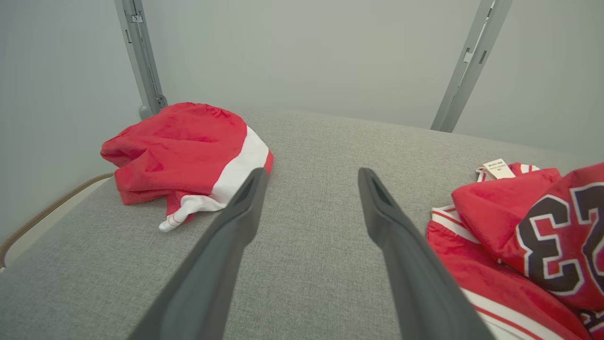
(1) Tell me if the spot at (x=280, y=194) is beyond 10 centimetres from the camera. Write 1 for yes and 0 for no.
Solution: 1
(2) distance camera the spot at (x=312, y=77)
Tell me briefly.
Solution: 72 centimetres.
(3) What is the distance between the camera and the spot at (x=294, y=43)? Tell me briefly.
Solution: Around 68 centimetres.
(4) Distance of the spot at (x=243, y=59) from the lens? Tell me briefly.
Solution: 72 centimetres or so.
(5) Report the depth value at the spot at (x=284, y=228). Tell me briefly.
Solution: It's roughly 23 centimetres from the lens.
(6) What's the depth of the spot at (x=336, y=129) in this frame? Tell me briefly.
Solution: Somewhere near 41 centimetres.
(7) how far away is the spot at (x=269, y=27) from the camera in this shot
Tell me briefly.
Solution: About 66 centimetres from the camera.
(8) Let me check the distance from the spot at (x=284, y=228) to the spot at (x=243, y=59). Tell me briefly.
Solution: About 66 centimetres apart.
